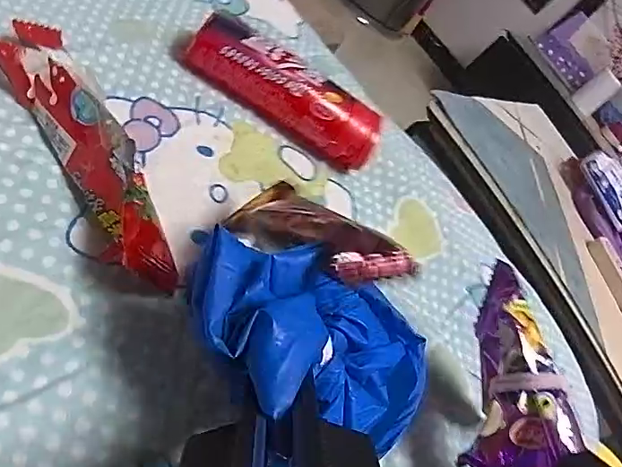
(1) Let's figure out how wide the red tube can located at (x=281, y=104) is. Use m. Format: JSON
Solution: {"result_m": 0.032}
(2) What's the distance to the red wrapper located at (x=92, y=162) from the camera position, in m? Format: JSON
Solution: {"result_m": 0.154}
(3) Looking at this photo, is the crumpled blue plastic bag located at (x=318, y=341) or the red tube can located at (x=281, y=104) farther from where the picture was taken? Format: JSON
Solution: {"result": "red tube can"}
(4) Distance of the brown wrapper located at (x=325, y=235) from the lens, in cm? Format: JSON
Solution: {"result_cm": 15.1}
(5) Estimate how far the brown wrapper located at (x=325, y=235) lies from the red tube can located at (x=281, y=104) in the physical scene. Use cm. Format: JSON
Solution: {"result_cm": 10.1}
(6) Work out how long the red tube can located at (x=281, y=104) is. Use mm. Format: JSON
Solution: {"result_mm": 94}
